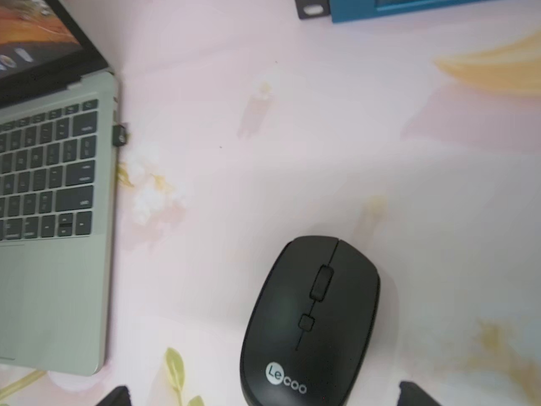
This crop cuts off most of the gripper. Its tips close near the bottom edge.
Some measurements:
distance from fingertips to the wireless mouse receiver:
8.0 inches
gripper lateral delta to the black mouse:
0.8 inches to the right
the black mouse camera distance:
5.2 inches
